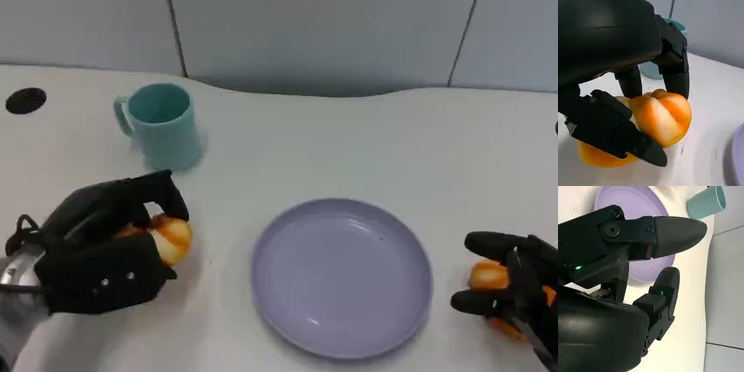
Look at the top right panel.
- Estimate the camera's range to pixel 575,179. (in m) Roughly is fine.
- The depth is 0.16 m.
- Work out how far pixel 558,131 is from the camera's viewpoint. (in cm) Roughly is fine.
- I'd say 20 cm.
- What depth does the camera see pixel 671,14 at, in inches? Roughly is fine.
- Pixel 671,14 sits about 16 in away.
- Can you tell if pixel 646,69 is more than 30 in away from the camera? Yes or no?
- no
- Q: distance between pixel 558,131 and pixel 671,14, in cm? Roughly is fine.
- Roughly 38 cm in a straight line.
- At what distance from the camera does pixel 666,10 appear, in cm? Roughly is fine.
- Maybe 40 cm.
